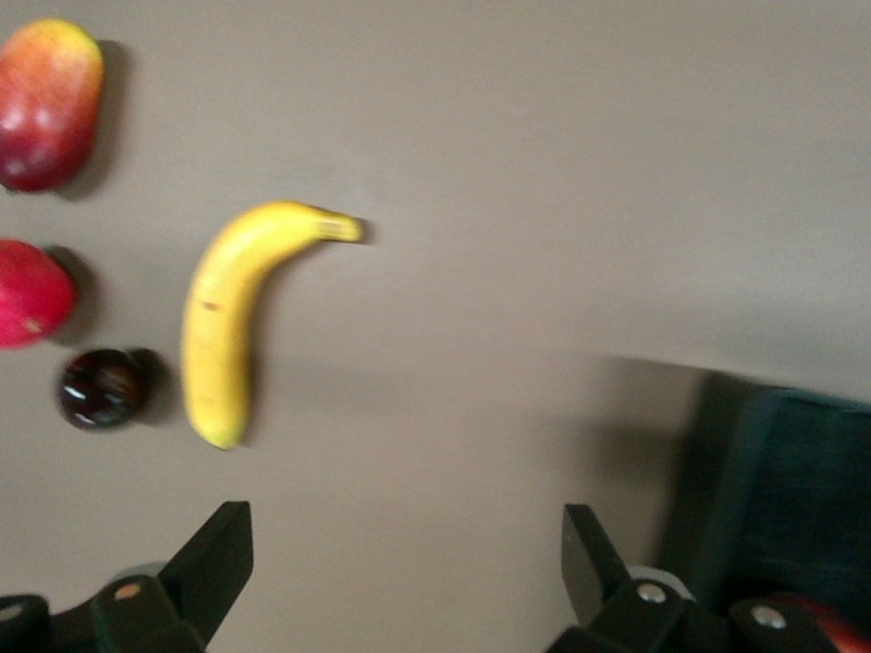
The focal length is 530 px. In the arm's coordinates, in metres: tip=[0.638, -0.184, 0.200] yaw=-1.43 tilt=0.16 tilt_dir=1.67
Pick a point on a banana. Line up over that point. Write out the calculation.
Banana: at (276, 230)
Going straight down, the gripper lands at: (472, 397)
Gap right in the picture ≈ -0.122 m
Gap up in the picture ≈ 0.116 m
Picture right, in the arm's axes = (cos(yaw), sin(yaw)) = (cos(-1.43), sin(-1.43)) = (0.140, -0.990)
Picture up, in the arm's axes = (-sin(yaw), cos(yaw)) = (0.990, 0.140)
Move = gap right * picture right + gap up * picture up = -0.122 * (0.140, -0.990) + 0.116 * (0.990, 0.140) = (0.098, 0.137) m
New position = tip + move = (0.638, -0.184) + (0.098, 0.137) = (0.736, -0.047) m
Distance to move = sqrt(0.098^2 + 0.137^2) = 0.168 m
Lined up before moving (within 0.02 m)? 0.168 >= 0.02, so no
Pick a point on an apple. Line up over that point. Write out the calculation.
Apple: at (37, 291)
Going straight down, the gripper lands at: (472, 397)
Gap right in the picture ≈ -0.296 m
Gap up in the picture ≈ 0.080 m
Picture right, in the arm's axes = (cos(yaw), sin(yaw)) = (cos(-1.43), sin(-1.43)) = (0.140, -0.990)
Picture up, in the arm's axes = (-sin(yaw), cos(yaw)) = (0.990, 0.140)
Move = gap right * picture right + gap up * picture up = -0.296 * (0.140, -0.990) + 0.080 * (0.990, 0.140) = (0.038, 0.304) m
New position = tip + move = (0.638, -0.184) + (0.038, 0.304) = (0.676, 0.120) m
Distance to move = sqrt(0.038^2 + 0.304^2) = 0.306 m
Lined up before moving (within 0.02 m)? 0.306 >= 0.02, so no
